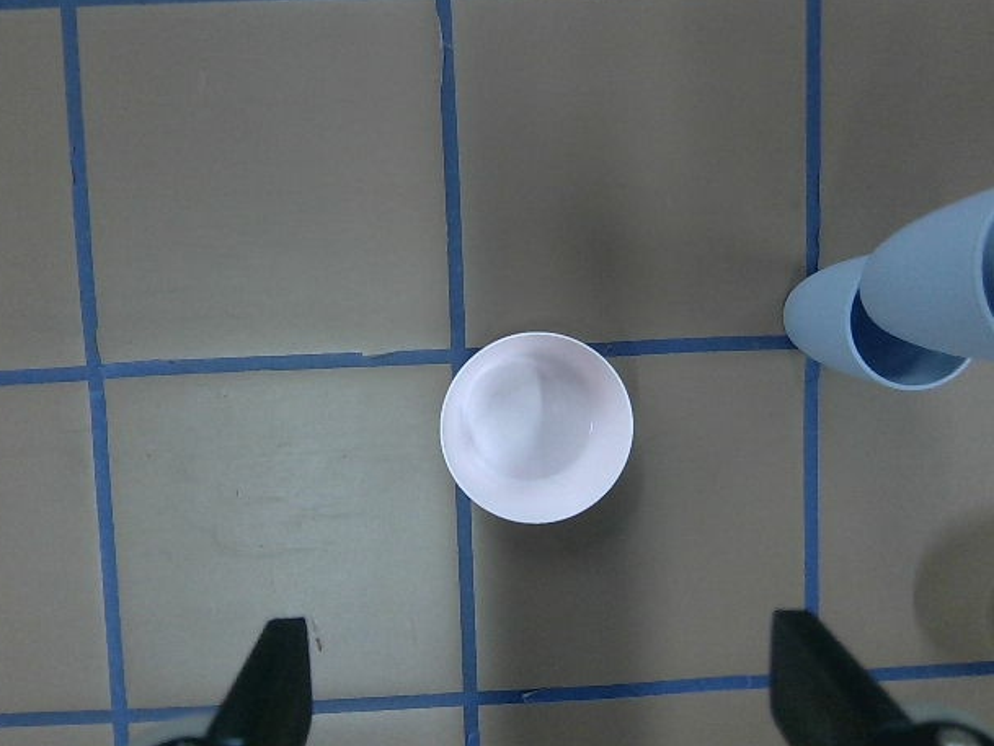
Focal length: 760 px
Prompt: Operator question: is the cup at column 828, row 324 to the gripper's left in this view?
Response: no

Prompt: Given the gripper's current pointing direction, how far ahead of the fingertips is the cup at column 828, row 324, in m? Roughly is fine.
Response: 0.28 metres

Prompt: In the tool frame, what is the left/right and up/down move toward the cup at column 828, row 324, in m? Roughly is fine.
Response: 0.19 metres right / 0.05 metres up

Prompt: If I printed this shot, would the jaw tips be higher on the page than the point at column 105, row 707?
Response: yes

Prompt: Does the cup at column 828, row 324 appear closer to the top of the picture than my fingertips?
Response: yes

